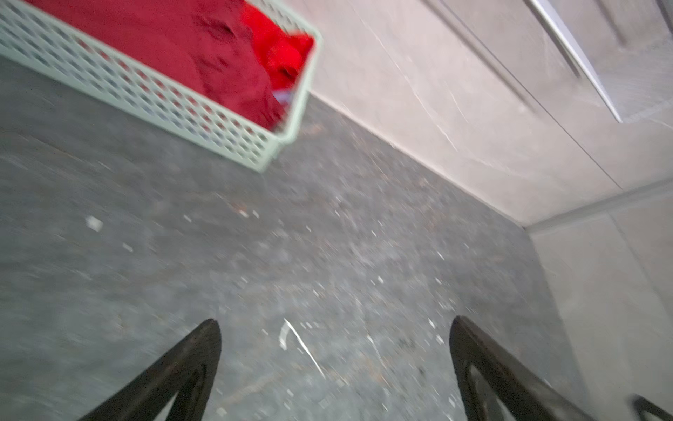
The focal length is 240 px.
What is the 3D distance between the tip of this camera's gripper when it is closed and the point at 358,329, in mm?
238

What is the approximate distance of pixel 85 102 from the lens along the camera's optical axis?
0.828 feet

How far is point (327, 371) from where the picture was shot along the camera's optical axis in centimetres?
26.5

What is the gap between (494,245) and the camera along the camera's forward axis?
0.60 m

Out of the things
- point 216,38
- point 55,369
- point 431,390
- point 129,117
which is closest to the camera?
point 55,369

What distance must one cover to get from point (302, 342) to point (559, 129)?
2.041ft

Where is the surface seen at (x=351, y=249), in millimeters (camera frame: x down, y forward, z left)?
(66, 356, -23)

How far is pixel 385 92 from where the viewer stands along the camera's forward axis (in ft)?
1.55

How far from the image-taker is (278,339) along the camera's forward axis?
253 millimetres

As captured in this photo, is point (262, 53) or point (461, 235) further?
point (461, 235)

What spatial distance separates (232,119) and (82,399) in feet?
0.79

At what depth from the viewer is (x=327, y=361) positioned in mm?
269

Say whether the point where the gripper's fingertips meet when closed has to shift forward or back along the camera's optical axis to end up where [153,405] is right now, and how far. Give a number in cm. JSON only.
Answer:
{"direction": "back", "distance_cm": 3.3}

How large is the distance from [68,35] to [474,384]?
1.177ft

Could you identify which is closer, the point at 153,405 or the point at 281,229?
the point at 153,405

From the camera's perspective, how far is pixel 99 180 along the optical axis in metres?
0.23

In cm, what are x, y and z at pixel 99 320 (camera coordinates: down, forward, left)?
(9.0, 19.1, 19.2)

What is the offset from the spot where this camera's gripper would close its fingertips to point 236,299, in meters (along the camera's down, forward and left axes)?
(0.044, 0.154, 0.105)

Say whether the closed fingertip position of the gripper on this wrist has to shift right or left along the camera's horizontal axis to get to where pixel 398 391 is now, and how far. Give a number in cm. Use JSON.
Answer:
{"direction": "right", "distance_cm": 7.9}

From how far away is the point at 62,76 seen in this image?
9.24 inches

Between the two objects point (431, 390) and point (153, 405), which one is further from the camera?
point (431, 390)

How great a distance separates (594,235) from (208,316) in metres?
0.95

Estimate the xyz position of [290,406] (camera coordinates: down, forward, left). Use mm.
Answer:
(189, 233, 45)

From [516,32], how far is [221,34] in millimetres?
443

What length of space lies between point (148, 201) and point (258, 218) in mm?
113

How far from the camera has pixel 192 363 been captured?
0.250 ft

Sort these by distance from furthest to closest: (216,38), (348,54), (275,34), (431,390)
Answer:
1. (348,54)
2. (275,34)
3. (431,390)
4. (216,38)
